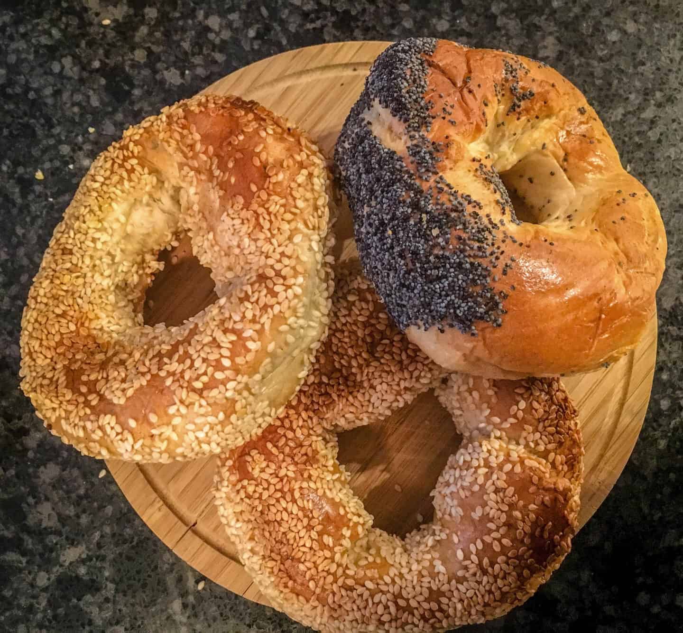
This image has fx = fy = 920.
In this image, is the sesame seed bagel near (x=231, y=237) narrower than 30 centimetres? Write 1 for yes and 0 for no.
1

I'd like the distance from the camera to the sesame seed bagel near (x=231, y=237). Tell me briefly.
The distance from the camera to the sesame seed bagel near (x=231, y=237) is 27.6 centimetres.

